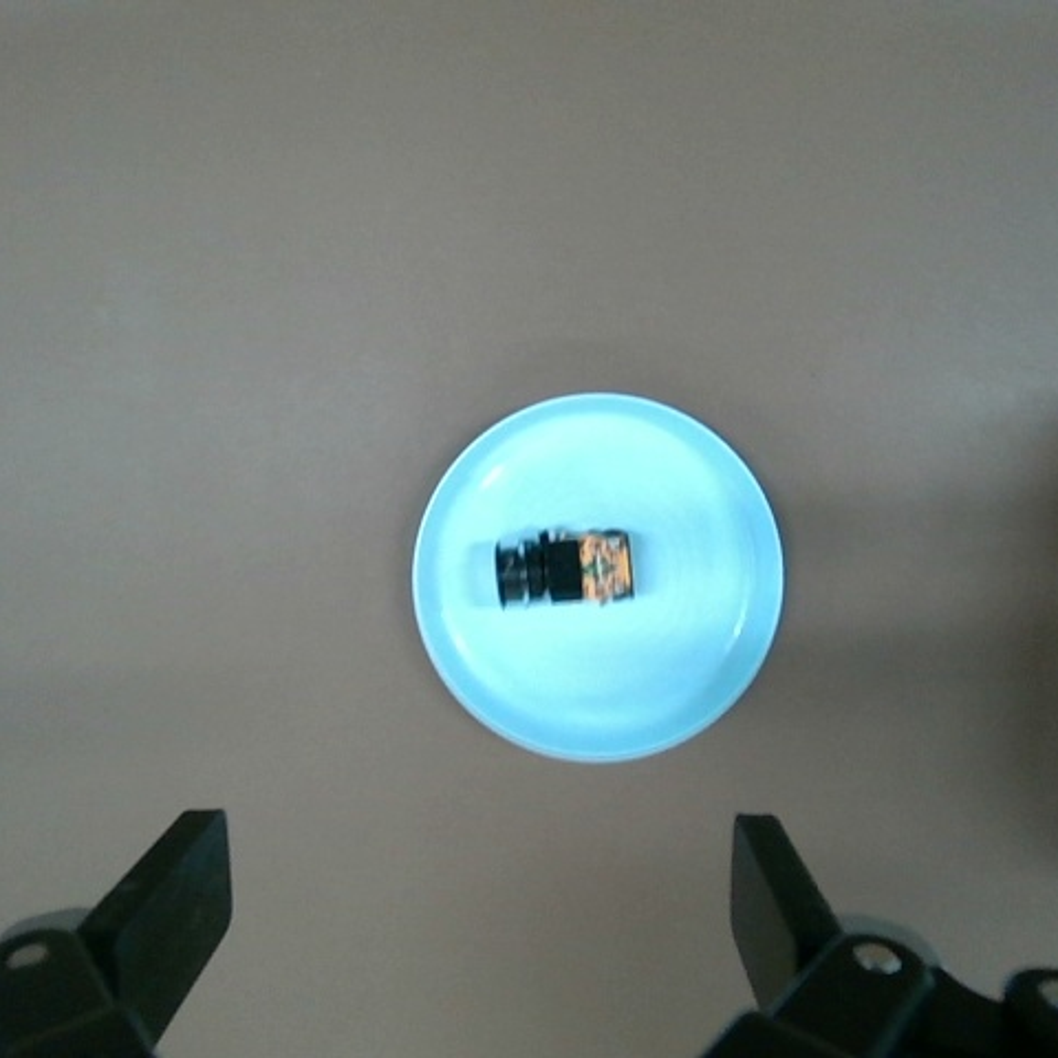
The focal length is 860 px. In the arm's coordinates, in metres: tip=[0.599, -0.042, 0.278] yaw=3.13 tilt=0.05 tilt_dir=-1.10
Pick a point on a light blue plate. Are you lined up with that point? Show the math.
Light blue plate: pixel (578, 682)
Where the gripper would land: (526, 632)
Error right in the picture ≈ 0.027 m
Error up in the picture ≈ -0.027 m
Picture right, in the arm's axes = (cos(yaw), sin(yaw)) = (cos(3.13), sin(3.13)) = (-1.000, 0.012)
Picture up, in the arm's axes = (-sin(yaw), cos(yaw)) = (-0.012, -1.000)
Move = error right × picture right + error up × picture up = 0.027 × (-1.000, 0.012) + (-0.027) × (-0.012, -1.000) = (-0.027, 0.027) m
Target = tip + move = (0.599, -0.042) + (-0.027, 0.027) = (0.572, -0.015) m
Distance to move = √((-0.027)² + 0.027²) = 0.038 m
Lined up (within 0.02 m)? 0.038 ≥ 0.02, so no
